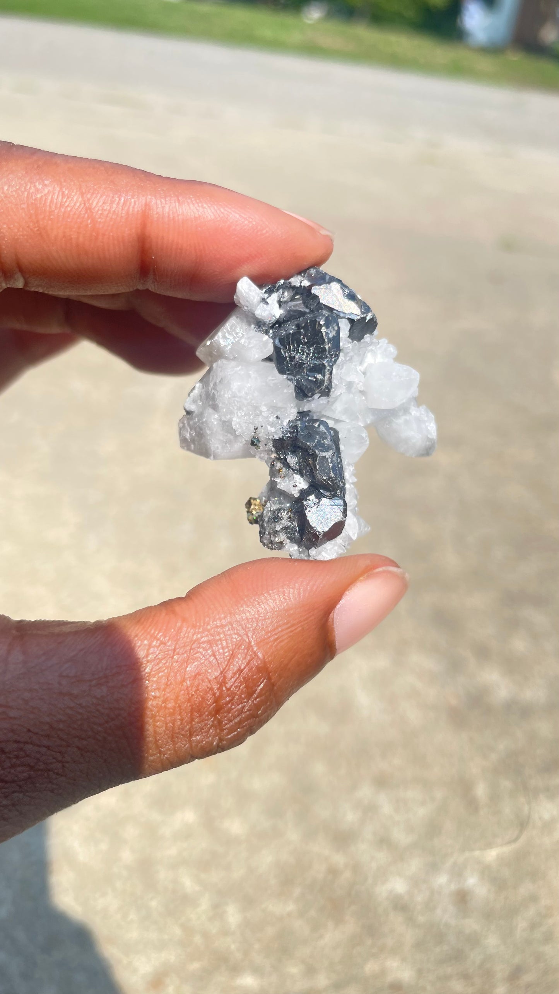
[request] distance camera the metallic black crystal @ [319, 491]
A rough figure will do.
[reply] 0.13 meters.
[request] Measure the width of the metallic black crystal @ [319, 491] from the image. A rough figure will do.
[reply] 0.01 meters.
